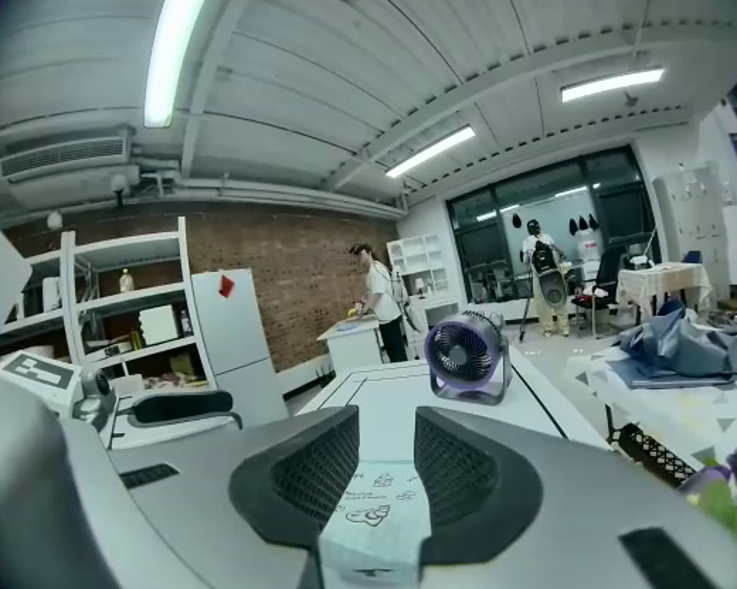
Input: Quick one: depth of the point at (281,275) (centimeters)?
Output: 259.6
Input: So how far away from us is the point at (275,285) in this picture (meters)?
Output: 2.529
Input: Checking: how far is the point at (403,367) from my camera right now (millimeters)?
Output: 678
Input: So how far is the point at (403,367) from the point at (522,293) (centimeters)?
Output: 354.1
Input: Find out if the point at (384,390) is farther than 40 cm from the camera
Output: yep
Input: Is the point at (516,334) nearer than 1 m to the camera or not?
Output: nope
